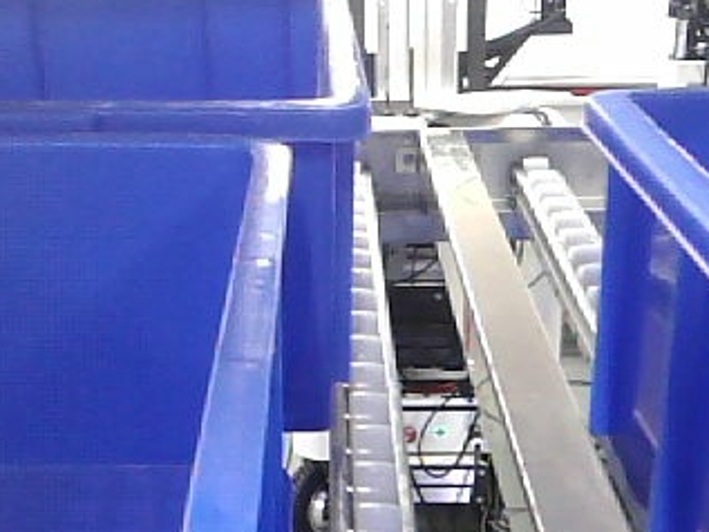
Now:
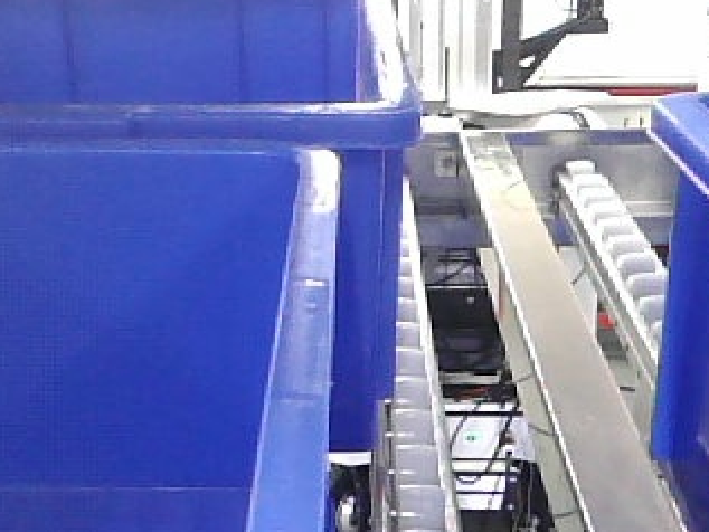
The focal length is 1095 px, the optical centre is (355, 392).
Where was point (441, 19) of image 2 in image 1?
[408, 20]
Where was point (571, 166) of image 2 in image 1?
[527, 162]
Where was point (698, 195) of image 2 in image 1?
[624, 185]
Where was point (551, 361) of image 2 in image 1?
[499, 344]
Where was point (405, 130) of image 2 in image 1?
[355, 125]
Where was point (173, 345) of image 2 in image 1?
[137, 330]
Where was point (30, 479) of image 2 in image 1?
[1, 459]
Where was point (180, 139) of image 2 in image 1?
[141, 134]
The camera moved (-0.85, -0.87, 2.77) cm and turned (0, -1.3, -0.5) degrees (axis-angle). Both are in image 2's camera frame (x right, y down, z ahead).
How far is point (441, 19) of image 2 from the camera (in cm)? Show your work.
Match in image 1: (408, 20)
Lens distortion: small
Without the rotation = (408, 20) rotated by (0, 1.3, 0.5) degrees = (436, 20)
Shift in x = 436 - 441 = -5 px, too small to triangulate
Depth ≈ 216.1 cm
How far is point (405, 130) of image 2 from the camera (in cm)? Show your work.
Match in image 1: (355, 125)
Lens distortion: small
Without the rotation = (355, 125) rotated by (0, 1.3, 0.5) degrees = (382, 125)
Shift in x = 382 - 405 = -23 px
Pixels from centre = 382 - 355 = 27 px
Depth = (focal length × move right - pixels from centre × move ahead) / shift = (1095 × (-0.85) - 27 × 2.77) / (-23) = (-930.75 - 74.79) / (-23) = -1005.54 / (-23) = 43.7 cm
